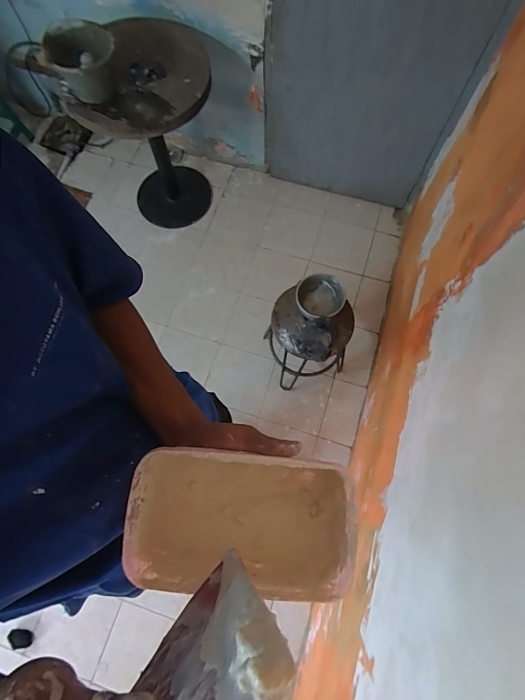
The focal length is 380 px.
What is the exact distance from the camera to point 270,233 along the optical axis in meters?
2.090

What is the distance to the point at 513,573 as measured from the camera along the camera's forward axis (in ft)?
1.645

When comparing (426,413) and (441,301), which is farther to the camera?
(441,301)

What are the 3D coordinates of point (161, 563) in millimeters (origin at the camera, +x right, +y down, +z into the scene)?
(-91, 192, 341)

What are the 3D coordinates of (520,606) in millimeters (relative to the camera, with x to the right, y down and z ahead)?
(319, 317, 466)

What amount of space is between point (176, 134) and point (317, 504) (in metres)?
2.224

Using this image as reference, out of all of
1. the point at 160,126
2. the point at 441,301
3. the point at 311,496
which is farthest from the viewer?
the point at 160,126

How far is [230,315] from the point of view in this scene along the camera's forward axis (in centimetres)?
199.2

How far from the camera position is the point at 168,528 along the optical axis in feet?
1.173

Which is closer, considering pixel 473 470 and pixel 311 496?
pixel 311 496

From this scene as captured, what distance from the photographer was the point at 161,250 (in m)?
2.117

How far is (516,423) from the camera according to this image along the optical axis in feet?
1.893

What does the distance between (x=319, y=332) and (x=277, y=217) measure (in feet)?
3.325

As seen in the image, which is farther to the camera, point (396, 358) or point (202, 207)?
point (202, 207)

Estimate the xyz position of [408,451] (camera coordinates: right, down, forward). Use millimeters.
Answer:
(381, 266, 990)

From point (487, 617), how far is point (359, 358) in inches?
57.74

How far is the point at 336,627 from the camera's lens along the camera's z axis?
48.54 inches

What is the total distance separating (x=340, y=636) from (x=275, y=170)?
213.9 centimetres

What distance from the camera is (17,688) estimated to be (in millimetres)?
159

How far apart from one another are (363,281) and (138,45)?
1.406 m

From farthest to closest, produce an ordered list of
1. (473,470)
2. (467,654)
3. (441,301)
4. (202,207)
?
(202,207) > (441,301) > (473,470) > (467,654)

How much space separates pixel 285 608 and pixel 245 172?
222.8 centimetres

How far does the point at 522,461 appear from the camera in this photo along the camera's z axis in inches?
21.57
